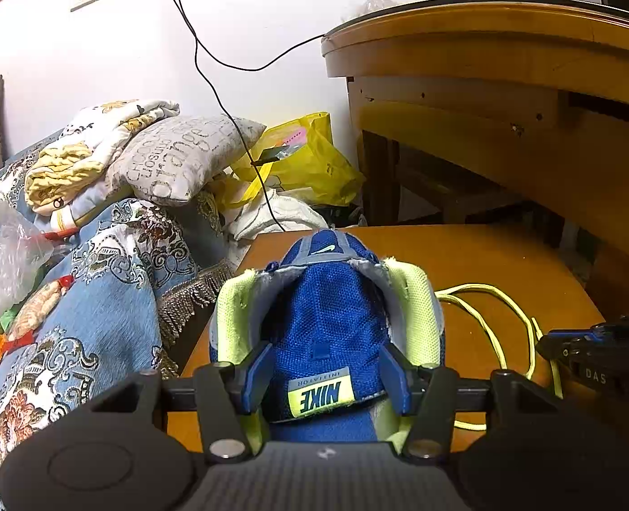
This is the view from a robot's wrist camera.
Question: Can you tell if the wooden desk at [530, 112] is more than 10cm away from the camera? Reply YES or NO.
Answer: YES.

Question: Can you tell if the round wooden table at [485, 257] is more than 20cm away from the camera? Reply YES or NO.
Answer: YES.

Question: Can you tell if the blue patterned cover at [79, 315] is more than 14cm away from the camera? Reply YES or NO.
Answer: YES.

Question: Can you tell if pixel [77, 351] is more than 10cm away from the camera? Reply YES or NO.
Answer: YES.

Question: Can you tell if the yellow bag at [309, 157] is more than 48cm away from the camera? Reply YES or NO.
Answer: YES.

